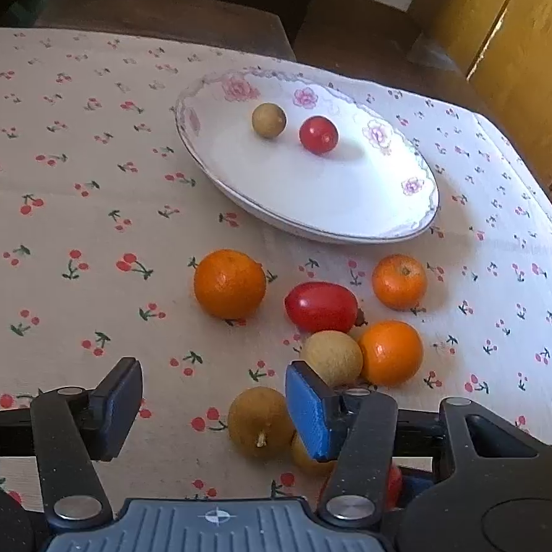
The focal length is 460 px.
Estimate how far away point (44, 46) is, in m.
0.373
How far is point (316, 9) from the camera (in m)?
1.255
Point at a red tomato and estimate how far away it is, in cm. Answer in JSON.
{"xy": [319, 137], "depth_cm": 32.0}
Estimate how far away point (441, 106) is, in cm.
46.9
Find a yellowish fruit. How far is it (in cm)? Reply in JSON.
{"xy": [333, 355], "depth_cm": 20.3}
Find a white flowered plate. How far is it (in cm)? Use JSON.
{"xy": [371, 190], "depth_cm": 32.1}
